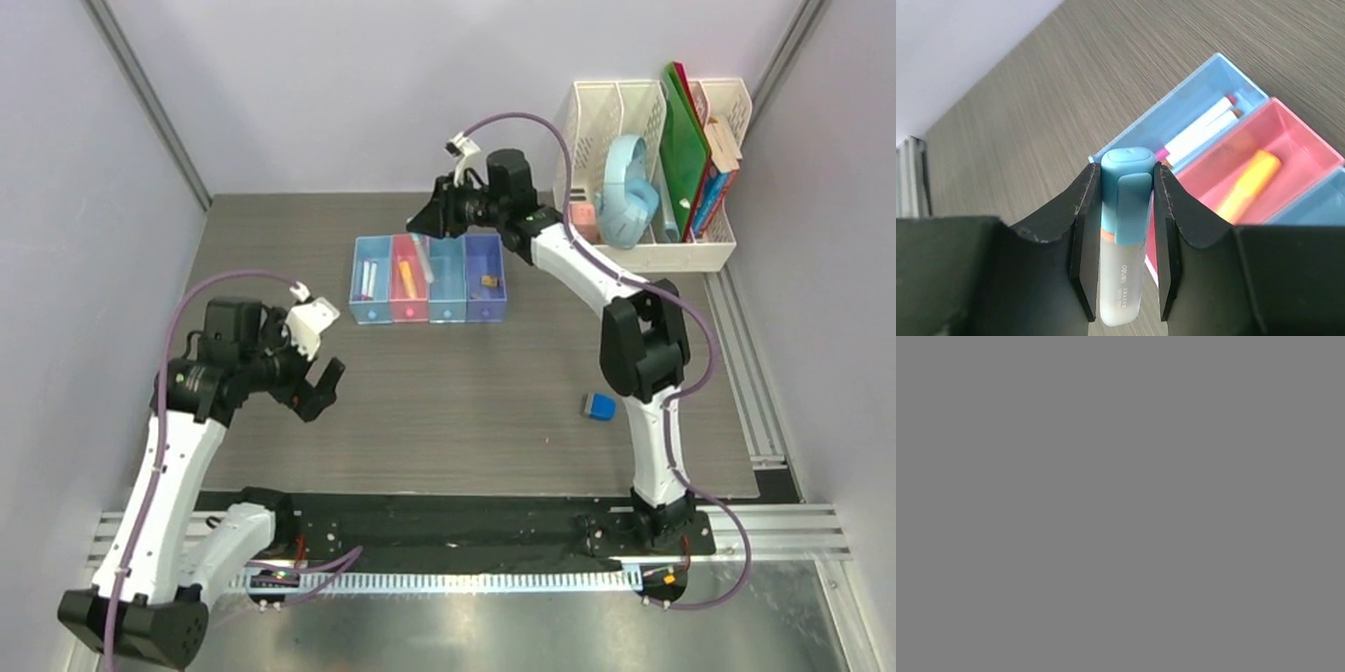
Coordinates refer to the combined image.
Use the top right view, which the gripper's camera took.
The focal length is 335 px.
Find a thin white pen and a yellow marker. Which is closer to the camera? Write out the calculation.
Thin white pen: at (1201, 125), depth ≈ 36.2 cm
Yellow marker: at (1249, 184), depth ≈ 30.7 cm
Comparison: 30.7 < 36.2
Answer: yellow marker
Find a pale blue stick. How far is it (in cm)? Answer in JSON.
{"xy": [1122, 217], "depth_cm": 14.4}
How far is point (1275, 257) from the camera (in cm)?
3.2
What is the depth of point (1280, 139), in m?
0.325
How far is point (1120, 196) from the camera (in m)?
0.137
